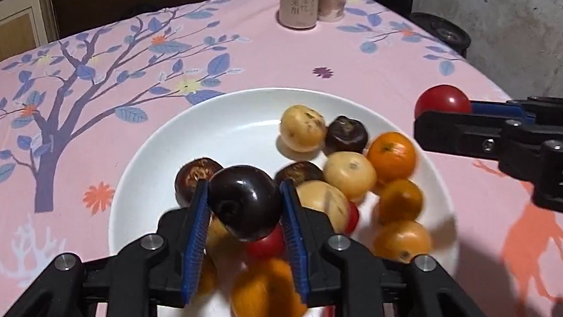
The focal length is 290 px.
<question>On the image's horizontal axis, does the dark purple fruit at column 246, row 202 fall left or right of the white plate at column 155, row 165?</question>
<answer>Right.</answer>
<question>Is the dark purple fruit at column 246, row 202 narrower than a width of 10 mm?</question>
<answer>No.</answer>
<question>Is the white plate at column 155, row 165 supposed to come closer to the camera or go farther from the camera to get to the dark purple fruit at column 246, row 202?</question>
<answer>Closer.</answer>
